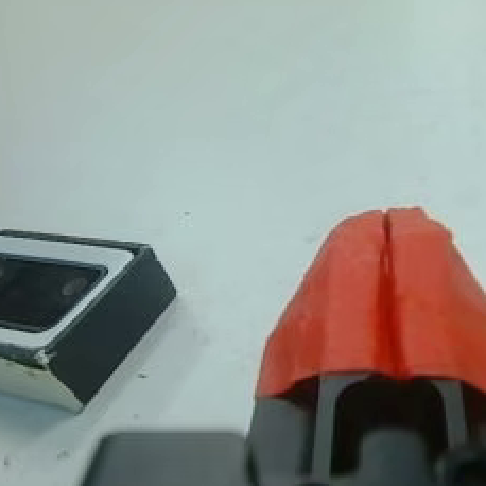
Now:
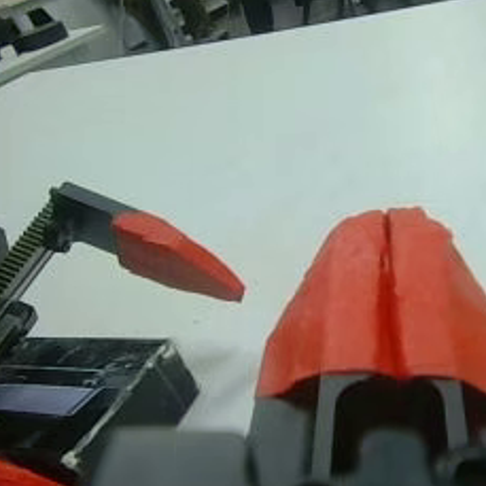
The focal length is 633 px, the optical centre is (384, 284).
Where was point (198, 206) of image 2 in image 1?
[186, 90]
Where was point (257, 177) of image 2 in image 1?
[252, 61]
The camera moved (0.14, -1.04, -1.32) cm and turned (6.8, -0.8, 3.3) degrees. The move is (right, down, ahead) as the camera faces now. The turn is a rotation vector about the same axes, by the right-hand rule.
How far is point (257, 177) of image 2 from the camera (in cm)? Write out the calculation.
In image 1: (252, 61)
Lens distortion: small
Corrected for the turn = (252, 61) rotated by (-6.8, 0.8, -3.3) degrees = (255, 150)
Shift in y = 150 - 177 = -27 px
Pixels from centre = 150 - 284 = -134 px
Depth = (focal length · move down - pixels from centre · move ahead) / shift = (633 · (-1.04) - (-134) · (-1.32)) / (-27) = (-658.32 - 176.88) / (-27) = -835.2 / (-27) = 30.9 cm
